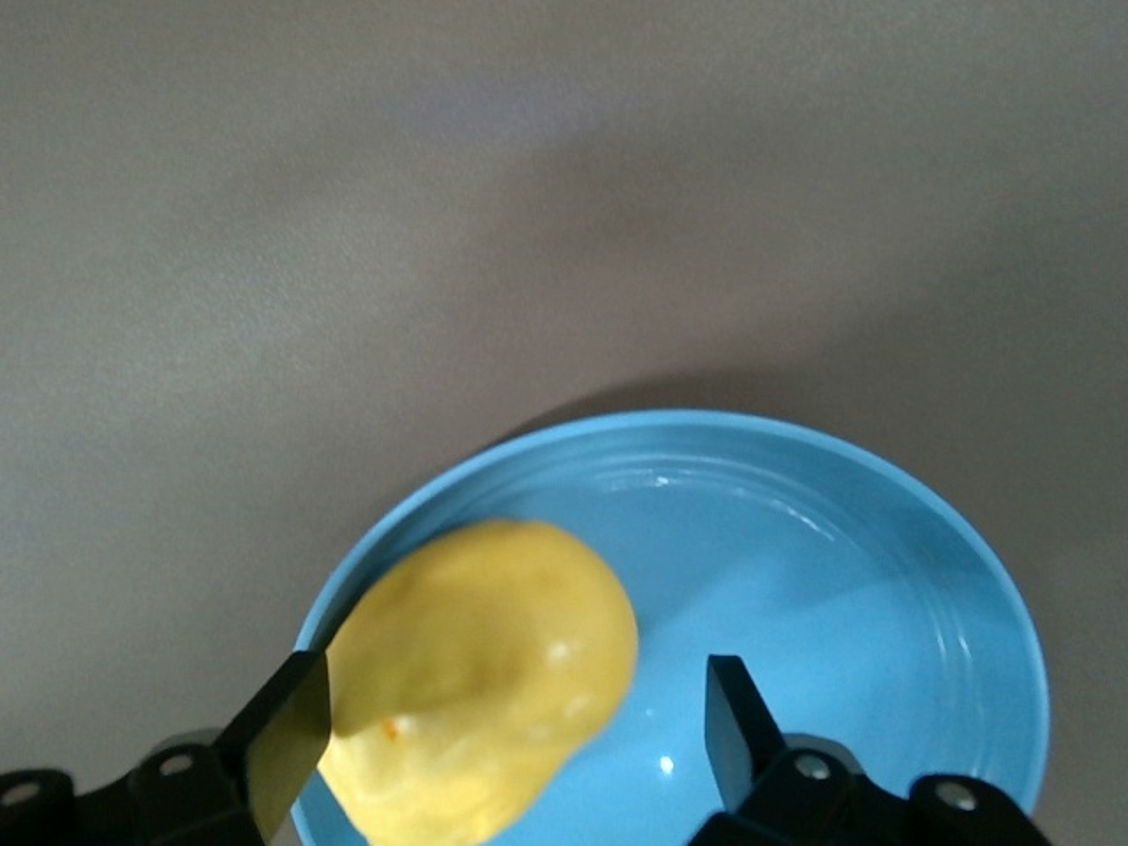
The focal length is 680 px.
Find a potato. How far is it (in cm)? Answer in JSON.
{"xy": [478, 677], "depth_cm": 14.1}
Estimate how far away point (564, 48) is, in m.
0.154
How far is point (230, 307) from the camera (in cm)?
17.1
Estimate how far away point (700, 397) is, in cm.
17.6
